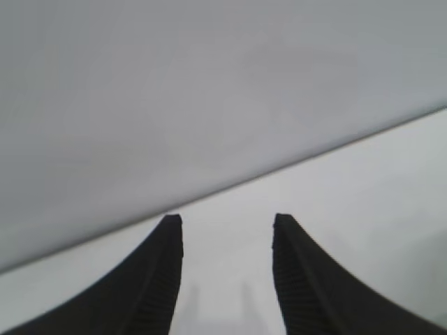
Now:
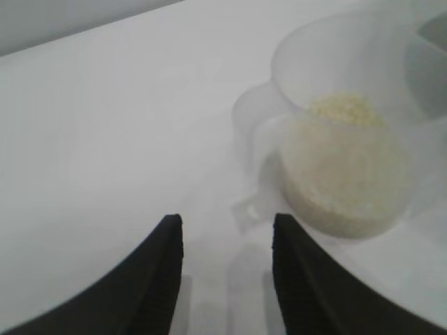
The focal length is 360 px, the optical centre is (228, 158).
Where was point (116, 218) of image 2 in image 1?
out of view
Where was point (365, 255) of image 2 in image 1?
out of view
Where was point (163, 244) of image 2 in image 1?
on the gripper
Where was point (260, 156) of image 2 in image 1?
out of view
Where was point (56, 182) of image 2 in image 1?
out of view
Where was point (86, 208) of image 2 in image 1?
out of view
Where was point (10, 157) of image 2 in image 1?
out of view
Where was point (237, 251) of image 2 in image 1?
out of view
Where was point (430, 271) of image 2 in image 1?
out of view
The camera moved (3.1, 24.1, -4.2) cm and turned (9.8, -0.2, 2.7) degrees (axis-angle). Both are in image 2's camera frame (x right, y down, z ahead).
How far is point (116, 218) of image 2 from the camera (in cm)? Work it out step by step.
In image 1: out of view, so can't triangulate
Estimated depth ≈ 19.4 cm
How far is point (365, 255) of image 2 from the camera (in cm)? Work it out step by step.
In image 1: out of view, so can't triangulate
Estimated depth ≈ 16.4 cm
